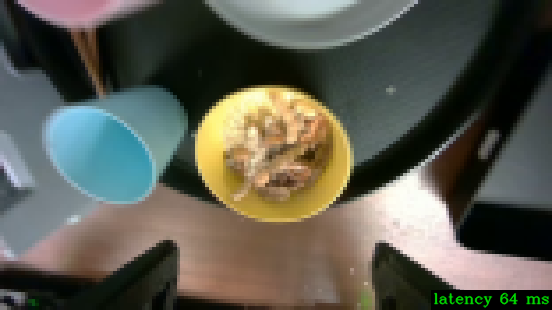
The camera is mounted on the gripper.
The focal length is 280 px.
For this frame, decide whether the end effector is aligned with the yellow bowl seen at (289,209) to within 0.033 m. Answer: Nope.
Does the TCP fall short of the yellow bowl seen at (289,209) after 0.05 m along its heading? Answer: Yep.
